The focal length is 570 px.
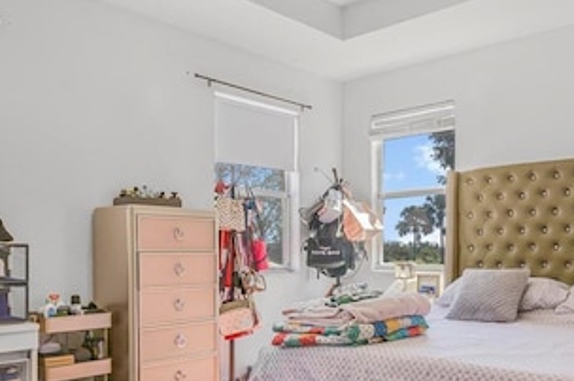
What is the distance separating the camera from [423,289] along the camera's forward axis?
4.41 meters

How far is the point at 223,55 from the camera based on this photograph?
449cm

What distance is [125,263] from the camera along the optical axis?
3.43 meters

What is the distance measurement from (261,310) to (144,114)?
174cm

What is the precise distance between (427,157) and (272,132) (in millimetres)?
1300

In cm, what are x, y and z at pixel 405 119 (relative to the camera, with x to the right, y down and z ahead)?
(101, -58, 484)

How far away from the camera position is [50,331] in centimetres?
319

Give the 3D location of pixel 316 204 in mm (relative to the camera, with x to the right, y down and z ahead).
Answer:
(270, 135, 4921)

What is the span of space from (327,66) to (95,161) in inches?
84.0

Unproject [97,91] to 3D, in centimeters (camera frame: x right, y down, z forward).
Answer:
(-115, -59, 383)

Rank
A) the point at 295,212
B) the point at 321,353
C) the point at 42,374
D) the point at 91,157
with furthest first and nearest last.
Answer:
the point at 295,212 > the point at 91,157 > the point at 42,374 > the point at 321,353

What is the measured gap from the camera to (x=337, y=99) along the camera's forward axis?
5.36 m

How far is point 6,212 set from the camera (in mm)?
3388

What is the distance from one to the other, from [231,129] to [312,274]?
1.44 meters

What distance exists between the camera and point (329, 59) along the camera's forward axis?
4763 millimetres

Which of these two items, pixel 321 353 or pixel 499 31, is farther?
pixel 499 31

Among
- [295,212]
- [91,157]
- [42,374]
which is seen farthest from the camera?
[295,212]

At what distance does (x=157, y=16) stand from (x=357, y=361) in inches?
109

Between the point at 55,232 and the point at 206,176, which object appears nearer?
the point at 55,232

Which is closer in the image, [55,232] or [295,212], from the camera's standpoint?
[55,232]

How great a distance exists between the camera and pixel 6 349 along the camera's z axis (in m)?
2.95

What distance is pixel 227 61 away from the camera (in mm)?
4511

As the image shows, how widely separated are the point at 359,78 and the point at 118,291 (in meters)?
2.91
